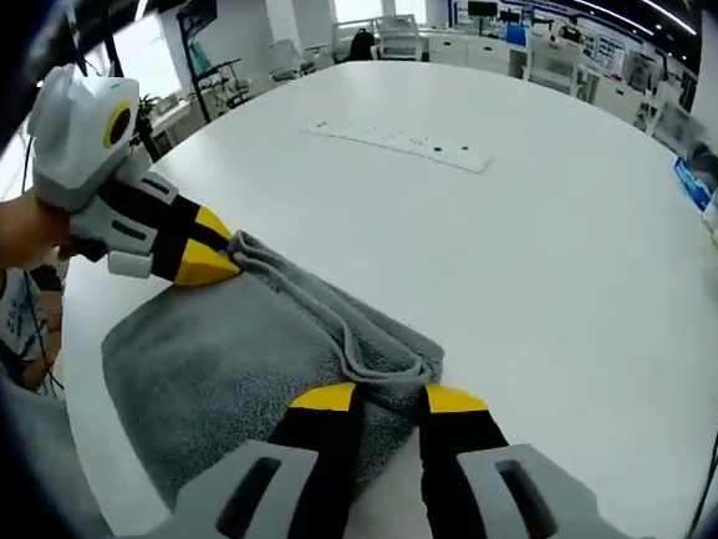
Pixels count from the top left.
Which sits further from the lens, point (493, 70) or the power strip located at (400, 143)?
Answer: point (493, 70)
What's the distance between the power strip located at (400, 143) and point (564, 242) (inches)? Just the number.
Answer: 8.6
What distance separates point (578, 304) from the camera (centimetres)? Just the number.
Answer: 13.9
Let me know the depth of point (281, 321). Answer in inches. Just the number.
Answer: 5.8
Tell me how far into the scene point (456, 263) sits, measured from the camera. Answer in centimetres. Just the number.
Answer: 17.9
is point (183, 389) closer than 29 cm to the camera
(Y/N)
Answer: Y
